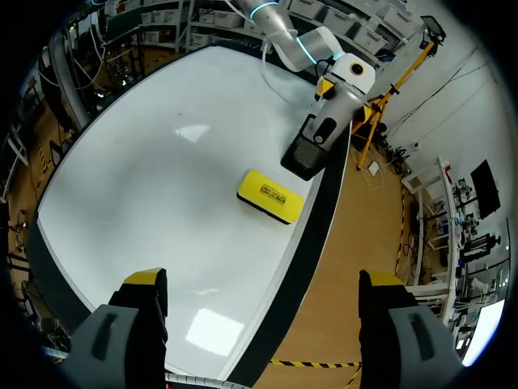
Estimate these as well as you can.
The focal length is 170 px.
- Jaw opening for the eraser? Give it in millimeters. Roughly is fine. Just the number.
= 55
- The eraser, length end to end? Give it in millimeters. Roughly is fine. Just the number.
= 112
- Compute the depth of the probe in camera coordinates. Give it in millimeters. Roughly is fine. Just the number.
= 222
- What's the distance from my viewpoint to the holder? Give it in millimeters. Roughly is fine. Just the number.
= 288
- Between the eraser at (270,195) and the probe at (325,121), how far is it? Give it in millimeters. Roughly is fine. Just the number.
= 148
